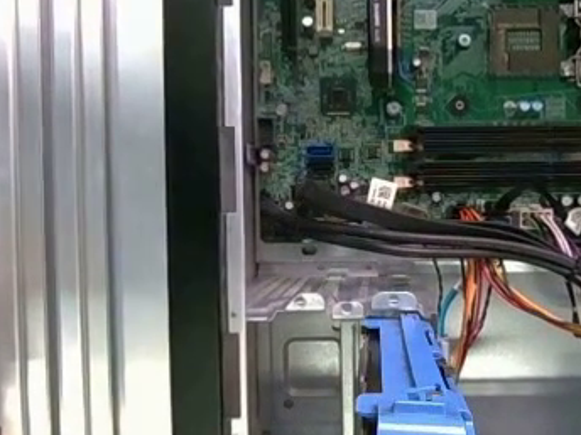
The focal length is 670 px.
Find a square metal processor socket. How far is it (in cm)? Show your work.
Pixel: (524, 31)
Edges: (491, 43), (558, 41)
Span in the image = √((558 - 491)² + (43 - 41)²) = 67 px
True span ≈ 3.9 cm
Distance from the camera = focal length · true span / span in the image = 670 · 3.9 / 67 = 39.0 cm
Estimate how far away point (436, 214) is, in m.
0.391
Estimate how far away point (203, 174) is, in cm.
23.9
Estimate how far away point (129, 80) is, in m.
0.415
